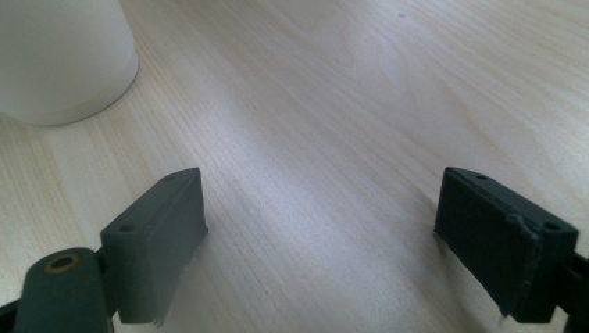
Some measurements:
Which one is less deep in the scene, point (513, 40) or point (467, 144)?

point (467, 144)

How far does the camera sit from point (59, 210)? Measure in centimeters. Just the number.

10.8

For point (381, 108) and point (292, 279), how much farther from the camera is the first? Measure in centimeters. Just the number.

3.2

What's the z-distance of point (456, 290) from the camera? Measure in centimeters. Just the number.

9.6

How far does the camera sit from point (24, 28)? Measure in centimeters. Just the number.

9.4

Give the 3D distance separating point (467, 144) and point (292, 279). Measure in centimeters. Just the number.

8.6

